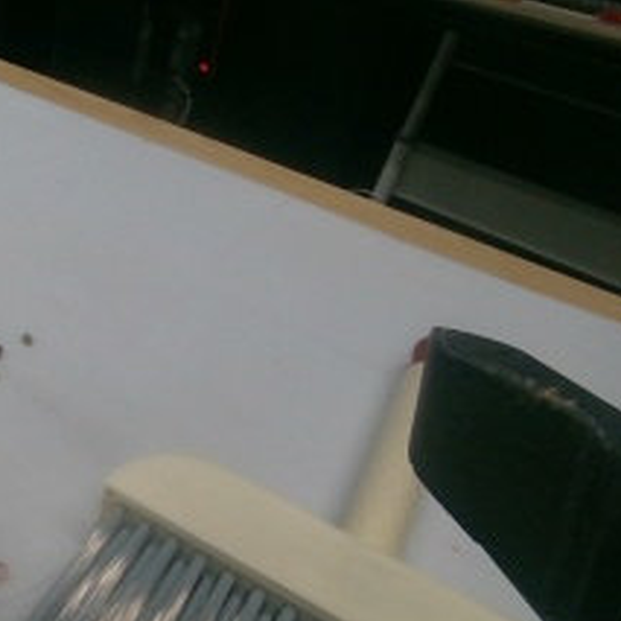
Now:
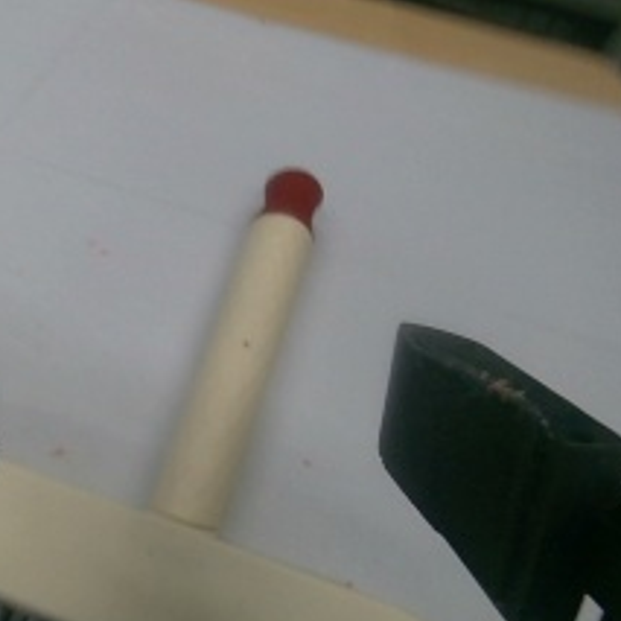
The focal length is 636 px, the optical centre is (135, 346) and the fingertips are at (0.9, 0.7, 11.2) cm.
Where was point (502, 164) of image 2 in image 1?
[602, 370]
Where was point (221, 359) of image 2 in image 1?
[384, 455]
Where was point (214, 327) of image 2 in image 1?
[374, 437]
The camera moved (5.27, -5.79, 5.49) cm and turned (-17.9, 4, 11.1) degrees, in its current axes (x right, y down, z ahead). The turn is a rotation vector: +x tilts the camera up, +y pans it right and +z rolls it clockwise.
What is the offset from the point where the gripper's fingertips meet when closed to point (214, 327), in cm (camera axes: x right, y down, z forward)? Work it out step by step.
In image 1: (374, 437)
Lens distortion: small
Without the rotation = (374, 437) rotated by (17.9, -4, -11.1) degrees = (321, 195)
Disparity in y = 195 - 327 = -132 px
Pixels from centre = 195 - 346 = -151 px
Depth = (focal length * move down - pixels from centre * move ahead) / disparity = (636 * (-5.79) - (-151) * 5.49) / (-132) = (-3682.44 - (-828.99)) / (-132) = -2853.45 / (-132) = 21.6 cm
Right of the camera = (x - centre x) * depth / focal length = (214 - 135) * 21.6 / 636 = 2.7 cm
Down from the camera = (y - centre y) * depth / focal length = (327 - 346) * 21.6 / 636 = -0.6 cm
From the fingertips = (right, down, depth) - fingertips = (2.7, -0.6, 21.6) - (0.9, 0.7, 11.2) = (1.8, -1.3, 10.4) cm
Would the fingertips close on that exact spot? no
